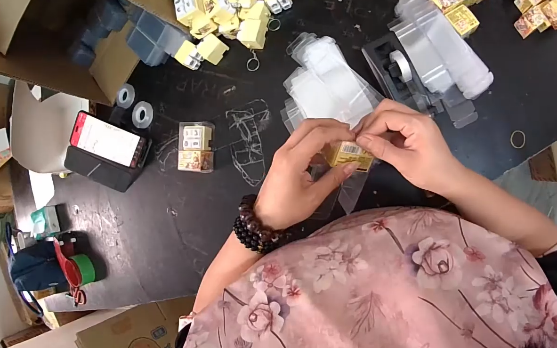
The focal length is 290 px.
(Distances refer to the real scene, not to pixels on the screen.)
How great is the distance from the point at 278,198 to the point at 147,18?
494 millimetres

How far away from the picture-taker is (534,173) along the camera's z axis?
2.524 feet

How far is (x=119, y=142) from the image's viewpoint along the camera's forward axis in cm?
53.3

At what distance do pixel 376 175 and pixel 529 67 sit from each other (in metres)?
0.36

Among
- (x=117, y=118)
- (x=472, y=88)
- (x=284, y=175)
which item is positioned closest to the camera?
(x=284, y=175)

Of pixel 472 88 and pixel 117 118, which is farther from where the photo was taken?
pixel 117 118

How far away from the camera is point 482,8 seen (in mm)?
365

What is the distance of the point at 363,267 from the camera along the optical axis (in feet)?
0.80

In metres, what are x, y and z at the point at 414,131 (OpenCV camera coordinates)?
(0.135, -0.041, 0.263)

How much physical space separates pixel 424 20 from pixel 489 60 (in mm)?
146

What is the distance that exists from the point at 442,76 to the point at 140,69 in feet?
2.14

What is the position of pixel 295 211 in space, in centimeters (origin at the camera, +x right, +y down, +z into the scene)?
(1.7, 3.9, 30.1)

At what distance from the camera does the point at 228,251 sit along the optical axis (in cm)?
34.1

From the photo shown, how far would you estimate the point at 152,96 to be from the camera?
23.30 inches

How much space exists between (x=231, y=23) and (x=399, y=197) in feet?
1.40

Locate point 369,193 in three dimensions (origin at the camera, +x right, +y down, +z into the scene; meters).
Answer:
(0.145, 0.033, 0.449)

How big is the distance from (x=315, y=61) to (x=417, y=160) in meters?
0.25

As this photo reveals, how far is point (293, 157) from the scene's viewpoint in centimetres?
28.9

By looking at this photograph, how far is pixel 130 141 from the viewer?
54.5 cm

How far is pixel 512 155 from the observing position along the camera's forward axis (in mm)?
368

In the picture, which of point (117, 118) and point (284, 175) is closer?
point (284, 175)

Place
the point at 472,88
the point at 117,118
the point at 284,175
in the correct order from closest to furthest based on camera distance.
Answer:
the point at 284,175 → the point at 472,88 → the point at 117,118
